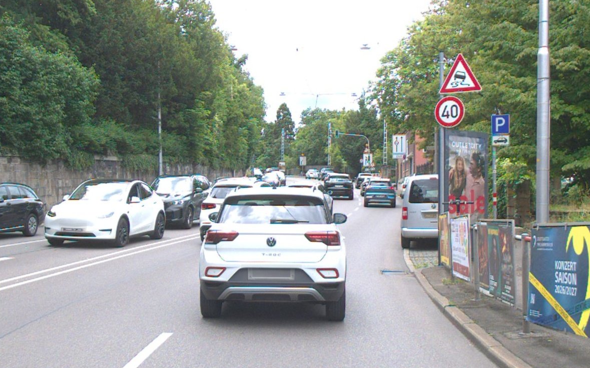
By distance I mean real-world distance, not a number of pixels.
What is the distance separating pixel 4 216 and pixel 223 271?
14.2 meters

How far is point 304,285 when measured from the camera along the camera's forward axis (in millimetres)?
8715

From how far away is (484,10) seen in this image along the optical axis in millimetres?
21943

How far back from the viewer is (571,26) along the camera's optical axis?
1896cm

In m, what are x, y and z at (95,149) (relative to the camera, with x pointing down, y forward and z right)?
(-1.40, 34.78, -8.64)

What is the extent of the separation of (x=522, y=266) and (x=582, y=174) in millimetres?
14810

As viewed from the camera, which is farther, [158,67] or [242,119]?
[242,119]

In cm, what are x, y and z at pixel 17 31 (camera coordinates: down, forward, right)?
(-512, 2806, -975)

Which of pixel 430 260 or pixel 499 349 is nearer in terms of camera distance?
pixel 499 349

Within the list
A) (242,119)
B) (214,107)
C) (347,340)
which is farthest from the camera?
(242,119)

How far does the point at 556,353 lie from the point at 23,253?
13200 mm

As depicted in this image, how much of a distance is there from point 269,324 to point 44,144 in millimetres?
21992

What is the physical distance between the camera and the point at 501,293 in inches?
381

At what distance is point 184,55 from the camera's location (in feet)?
151

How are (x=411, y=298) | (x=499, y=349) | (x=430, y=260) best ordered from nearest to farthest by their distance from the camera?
(x=499, y=349) → (x=411, y=298) → (x=430, y=260)

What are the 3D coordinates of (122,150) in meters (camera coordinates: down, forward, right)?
(-1.54, 38.68, -8.32)

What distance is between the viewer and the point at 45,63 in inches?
1160

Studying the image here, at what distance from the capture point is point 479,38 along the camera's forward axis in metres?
21.8

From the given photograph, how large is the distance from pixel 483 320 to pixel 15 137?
22129 millimetres

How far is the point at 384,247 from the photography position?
849 inches

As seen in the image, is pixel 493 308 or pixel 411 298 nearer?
pixel 493 308

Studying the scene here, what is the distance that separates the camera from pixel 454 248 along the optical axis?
44.5 ft

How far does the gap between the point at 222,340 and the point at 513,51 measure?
53.6 ft
